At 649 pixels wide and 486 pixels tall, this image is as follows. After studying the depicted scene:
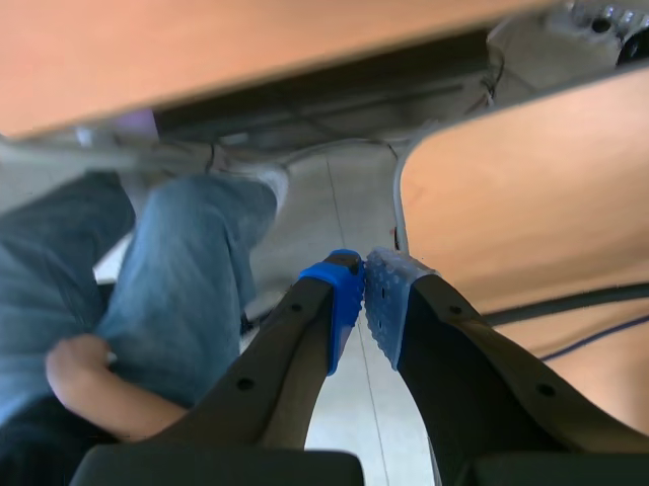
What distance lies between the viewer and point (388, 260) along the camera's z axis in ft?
0.38

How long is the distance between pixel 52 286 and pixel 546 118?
0.69 m

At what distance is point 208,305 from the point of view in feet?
2.04

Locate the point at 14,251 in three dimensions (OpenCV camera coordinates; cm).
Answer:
(-47.0, 0.1, 59.2)

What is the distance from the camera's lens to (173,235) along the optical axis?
62.0 centimetres

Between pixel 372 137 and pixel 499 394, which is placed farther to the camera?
pixel 372 137

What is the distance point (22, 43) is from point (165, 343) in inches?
15.77

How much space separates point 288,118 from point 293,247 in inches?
23.60

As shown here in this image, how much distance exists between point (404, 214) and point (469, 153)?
0.256 feet

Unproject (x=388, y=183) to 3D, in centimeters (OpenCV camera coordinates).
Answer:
(16.3, -18.1, 107.0)

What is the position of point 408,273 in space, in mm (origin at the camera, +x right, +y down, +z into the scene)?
(21, 6, 106)

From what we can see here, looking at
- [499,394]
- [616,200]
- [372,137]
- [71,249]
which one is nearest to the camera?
[499,394]

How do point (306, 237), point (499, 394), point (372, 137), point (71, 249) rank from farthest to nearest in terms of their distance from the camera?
point (306, 237) → point (372, 137) → point (71, 249) → point (499, 394)

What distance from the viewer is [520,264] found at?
14.37 inches

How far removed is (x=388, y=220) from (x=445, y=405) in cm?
102.0

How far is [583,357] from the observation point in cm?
37.3

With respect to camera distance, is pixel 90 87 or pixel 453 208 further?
pixel 90 87

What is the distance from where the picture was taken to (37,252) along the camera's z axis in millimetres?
609

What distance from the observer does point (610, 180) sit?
1.111 ft

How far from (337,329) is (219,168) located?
108.7 cm

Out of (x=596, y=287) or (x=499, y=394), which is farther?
(x=596, y=287)

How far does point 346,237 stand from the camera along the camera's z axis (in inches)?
44.11

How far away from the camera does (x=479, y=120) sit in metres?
0.34
